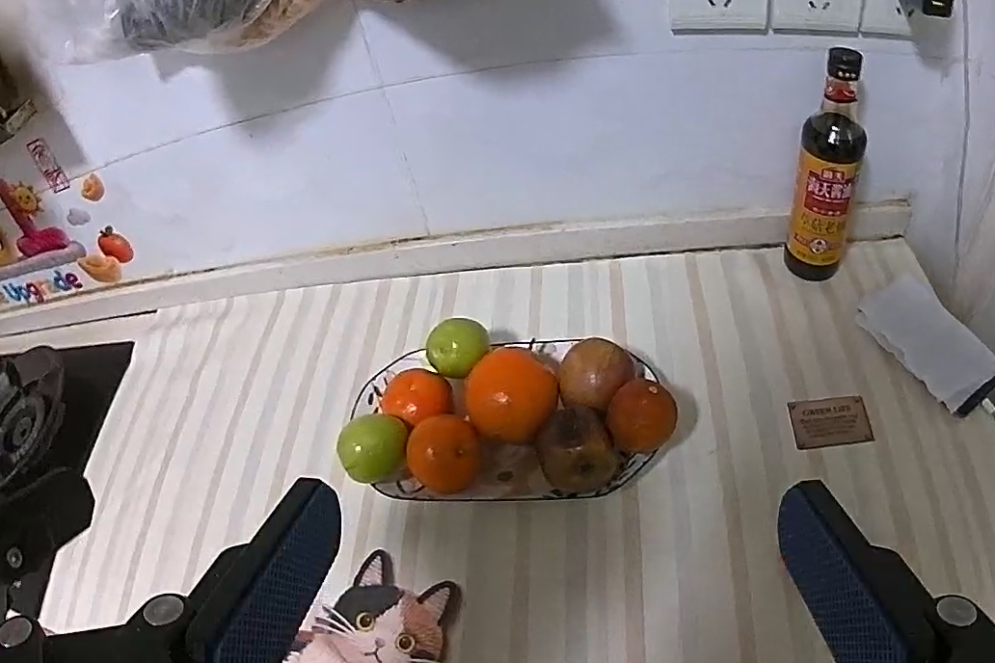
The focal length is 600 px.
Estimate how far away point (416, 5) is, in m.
0.44
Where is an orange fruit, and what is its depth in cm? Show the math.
Pixel: (510, 391)
Edges: (482, 434), (536, 356)
Apparent size = sqrt((536 - 482)^2 + (434 - 356)^2) = 95 px
Real size: about 7.5 cm
Depth = focal length * real size / apparent size = 600 * 7.5 / 95 = 47.4 cm
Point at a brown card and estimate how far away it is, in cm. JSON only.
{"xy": [820, 422], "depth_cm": 48.2}
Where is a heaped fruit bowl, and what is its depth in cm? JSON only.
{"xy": [510, 469], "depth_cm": 48.3}
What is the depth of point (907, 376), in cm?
49.6
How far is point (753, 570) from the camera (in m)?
0.41
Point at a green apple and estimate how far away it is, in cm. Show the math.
Pixel: (456, 343)
Edges: (436, 368), (476, 322)
Apparent size = sqrt((476 - 436)^2 + (368 - 322)^2) = 61 px
Real size: about 5.2 cm
Depth = focal length * real size / apparent size = 600 * 5.2 / 61 = 51.1 cm
